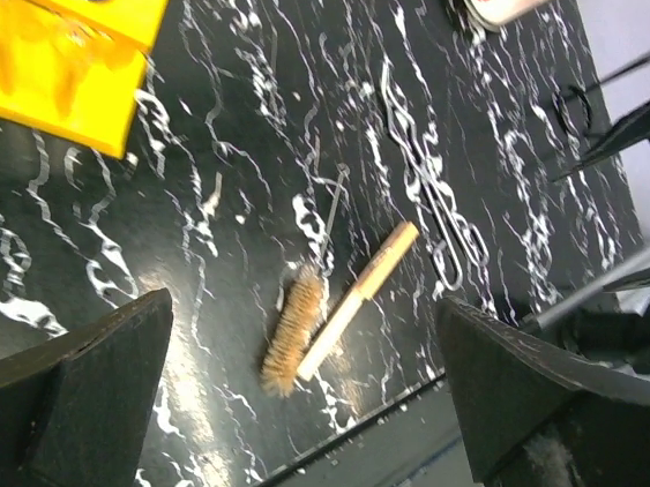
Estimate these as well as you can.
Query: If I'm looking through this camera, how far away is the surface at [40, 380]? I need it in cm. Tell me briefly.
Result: Relative to the camera, the surface at [40, 380] sits at a depth of 7.4 centimeters.
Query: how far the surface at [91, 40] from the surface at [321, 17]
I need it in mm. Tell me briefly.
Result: The real-world distance between the surface at [91, 40] and the surface at [321, 17] is approximately 237 millimeters.
